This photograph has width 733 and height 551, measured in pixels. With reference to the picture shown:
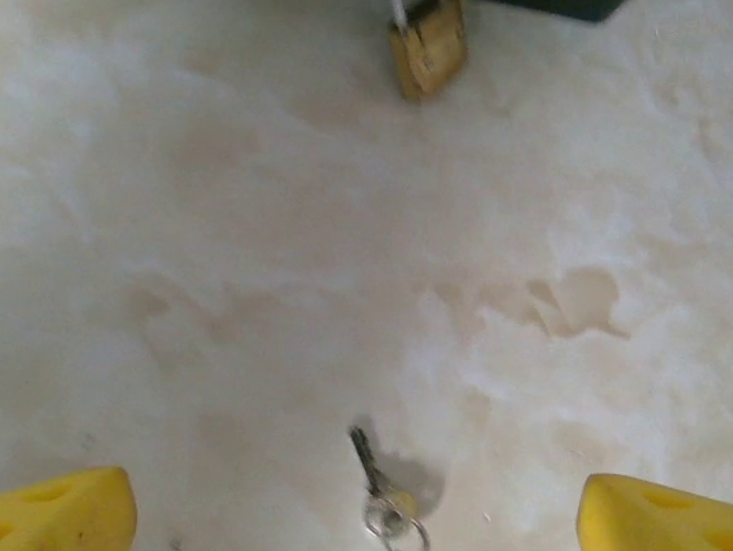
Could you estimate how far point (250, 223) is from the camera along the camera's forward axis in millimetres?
170

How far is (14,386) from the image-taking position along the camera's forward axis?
0.459ft

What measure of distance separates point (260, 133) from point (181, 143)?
25 mm

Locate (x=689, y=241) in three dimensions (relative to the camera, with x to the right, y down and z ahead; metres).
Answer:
(0.134, -0.014, 0.224)

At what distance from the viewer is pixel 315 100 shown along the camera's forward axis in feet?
0.61

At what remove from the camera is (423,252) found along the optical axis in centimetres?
18.6

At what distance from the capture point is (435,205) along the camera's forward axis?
0.19 meters

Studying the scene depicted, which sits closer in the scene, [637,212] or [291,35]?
[291,35]

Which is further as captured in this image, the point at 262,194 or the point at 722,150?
the point at 722,150

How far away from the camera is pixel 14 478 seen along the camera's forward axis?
0.14 meters

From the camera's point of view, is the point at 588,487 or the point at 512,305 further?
the point at 512,305

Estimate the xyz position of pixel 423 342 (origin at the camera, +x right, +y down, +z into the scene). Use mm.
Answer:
(19, 22, 178)

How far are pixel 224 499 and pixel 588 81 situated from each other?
21.1 cm

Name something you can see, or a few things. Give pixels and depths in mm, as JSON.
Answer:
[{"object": "padlock", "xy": [426, 47], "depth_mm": 181}, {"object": "key", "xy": [374, 484], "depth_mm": 162}]

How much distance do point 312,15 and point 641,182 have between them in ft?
0.48

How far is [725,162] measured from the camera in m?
0.24

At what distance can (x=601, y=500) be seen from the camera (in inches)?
3.37

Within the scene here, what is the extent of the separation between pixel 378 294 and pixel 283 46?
0.303 feet
